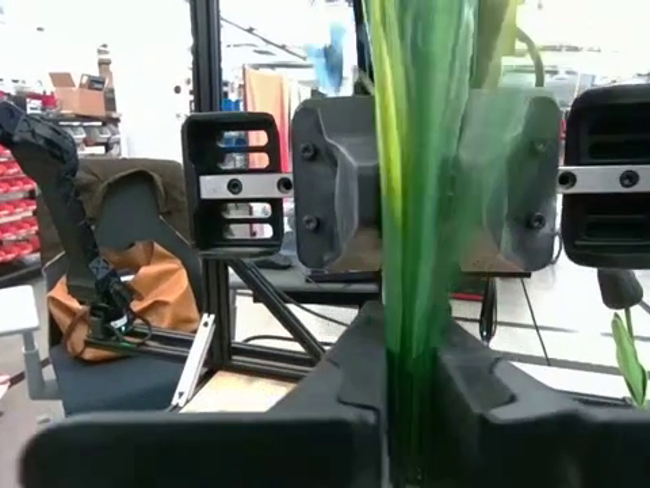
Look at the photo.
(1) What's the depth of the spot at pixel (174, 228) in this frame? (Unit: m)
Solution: 1.631 meters
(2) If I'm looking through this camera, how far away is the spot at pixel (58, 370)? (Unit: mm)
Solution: 1352 millimeters
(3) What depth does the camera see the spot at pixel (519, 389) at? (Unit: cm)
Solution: 6.1 centimeters
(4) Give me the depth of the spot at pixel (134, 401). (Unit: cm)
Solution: 124.9 centimeters
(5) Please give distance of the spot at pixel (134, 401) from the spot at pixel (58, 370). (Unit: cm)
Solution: 29.0 centimeters
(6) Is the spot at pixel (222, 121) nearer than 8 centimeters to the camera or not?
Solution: No
